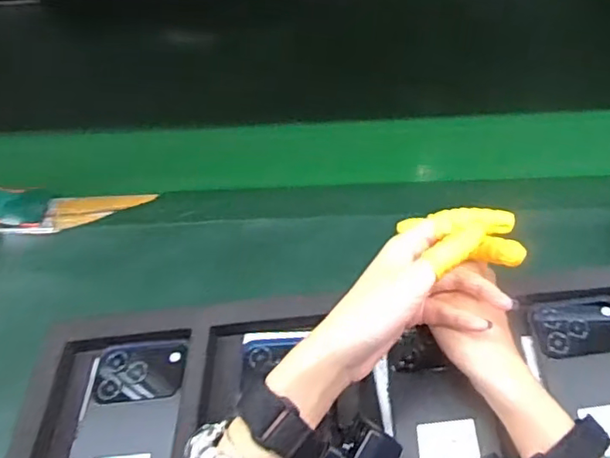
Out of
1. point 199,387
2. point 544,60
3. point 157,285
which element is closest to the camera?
point 199,387

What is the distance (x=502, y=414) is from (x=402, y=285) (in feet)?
0.349

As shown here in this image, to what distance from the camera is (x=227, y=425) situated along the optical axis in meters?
0.356

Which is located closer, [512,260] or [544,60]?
[512,260]

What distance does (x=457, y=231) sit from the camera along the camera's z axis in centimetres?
35.4

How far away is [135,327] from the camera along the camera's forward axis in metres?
0.506

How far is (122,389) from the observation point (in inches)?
19.12

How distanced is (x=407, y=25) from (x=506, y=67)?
8.93 inches

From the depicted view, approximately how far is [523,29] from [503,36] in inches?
1.61

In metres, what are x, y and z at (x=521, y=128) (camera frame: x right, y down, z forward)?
(0.249, -0.114, 0.613)

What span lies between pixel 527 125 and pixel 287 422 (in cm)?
43.6

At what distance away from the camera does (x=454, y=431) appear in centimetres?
41.4

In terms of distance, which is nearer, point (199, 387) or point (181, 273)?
point (199, 387)

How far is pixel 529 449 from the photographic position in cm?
34.6

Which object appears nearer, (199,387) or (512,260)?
(512,260)

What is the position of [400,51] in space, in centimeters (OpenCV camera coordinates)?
(19.8, -36.2, 111.8)

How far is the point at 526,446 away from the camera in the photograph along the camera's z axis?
1.141 ft

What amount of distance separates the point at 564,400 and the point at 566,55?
891 millimetres

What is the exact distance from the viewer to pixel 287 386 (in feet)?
1.133

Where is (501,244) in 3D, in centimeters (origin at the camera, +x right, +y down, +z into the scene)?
(13.3, 1.1, 37.0)

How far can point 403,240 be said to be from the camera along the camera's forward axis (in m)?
0.367

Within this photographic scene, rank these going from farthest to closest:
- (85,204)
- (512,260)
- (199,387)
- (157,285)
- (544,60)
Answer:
(544,60) → (85,204) → (157,285) → (199,387) → (512,260)

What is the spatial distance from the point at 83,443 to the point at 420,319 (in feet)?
0.875
